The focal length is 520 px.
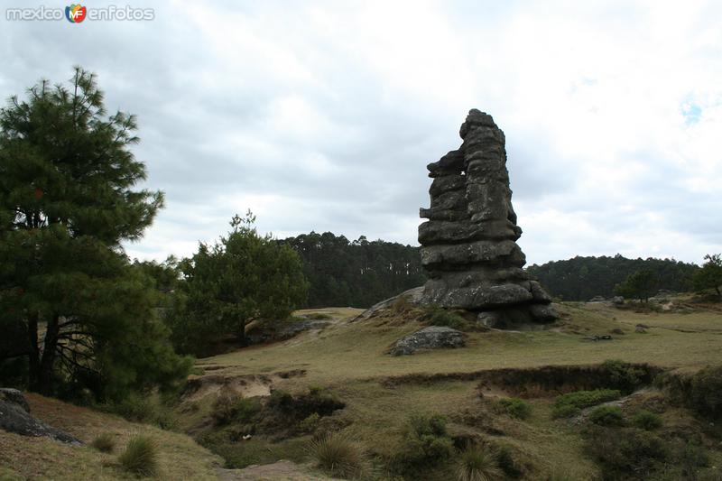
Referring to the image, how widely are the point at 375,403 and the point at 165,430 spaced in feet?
19.8

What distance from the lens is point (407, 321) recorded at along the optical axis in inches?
1132

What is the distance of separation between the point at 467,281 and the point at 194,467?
70.9 feet

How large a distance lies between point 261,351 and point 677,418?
2461 cm

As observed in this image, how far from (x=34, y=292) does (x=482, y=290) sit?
2178 centimetres

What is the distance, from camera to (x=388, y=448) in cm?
1195

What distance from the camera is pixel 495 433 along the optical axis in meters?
12.3

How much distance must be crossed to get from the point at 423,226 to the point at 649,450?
22.8 meters

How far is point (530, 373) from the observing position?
16.3 m

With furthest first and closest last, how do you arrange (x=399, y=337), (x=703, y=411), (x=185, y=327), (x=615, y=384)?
(x=185, y=327)
(x=399, y=337)
(x=615, y=384)
(x=703, y=411)

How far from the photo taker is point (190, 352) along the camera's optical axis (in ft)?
116

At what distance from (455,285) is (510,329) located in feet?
14.7

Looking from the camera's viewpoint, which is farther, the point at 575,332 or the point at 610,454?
the point at 575,332

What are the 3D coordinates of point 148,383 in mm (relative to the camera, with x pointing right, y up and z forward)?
(-6135, -4116, 14898)

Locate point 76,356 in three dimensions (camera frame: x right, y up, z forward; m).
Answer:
(-8.59, -3.51, 15.57)

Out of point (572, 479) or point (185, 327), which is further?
point (185, 327)

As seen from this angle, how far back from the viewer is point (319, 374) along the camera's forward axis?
1850 centimetres

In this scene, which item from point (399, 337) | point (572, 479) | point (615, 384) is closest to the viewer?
point (572, 479)

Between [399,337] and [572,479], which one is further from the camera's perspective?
[399,337]

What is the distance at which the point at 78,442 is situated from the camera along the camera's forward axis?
991 centimetres

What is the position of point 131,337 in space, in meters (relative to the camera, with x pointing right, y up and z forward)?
(-6.06, -2.55, 13.62)

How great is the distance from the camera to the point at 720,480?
377 inches

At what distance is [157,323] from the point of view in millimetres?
14641
